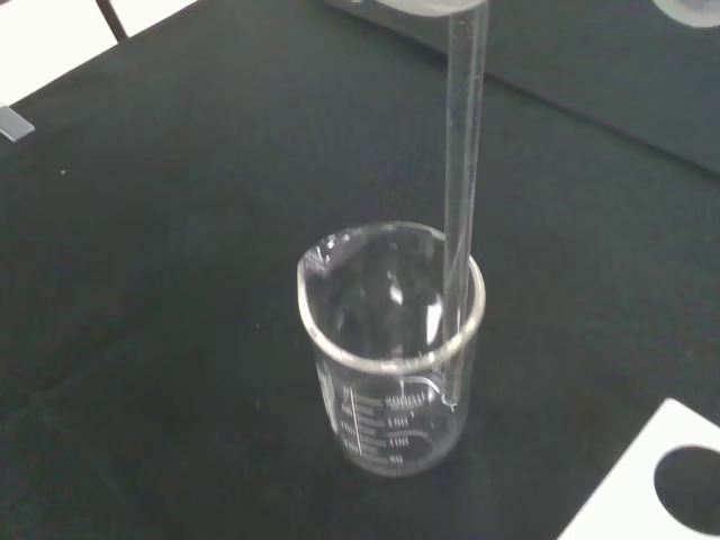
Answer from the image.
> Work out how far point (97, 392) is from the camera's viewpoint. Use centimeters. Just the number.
34.2
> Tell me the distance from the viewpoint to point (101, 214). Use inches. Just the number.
16.7
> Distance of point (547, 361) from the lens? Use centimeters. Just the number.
33.5
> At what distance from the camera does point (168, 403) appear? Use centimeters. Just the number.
33.5
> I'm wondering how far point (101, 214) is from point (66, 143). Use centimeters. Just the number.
8.2
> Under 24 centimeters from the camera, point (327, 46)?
No
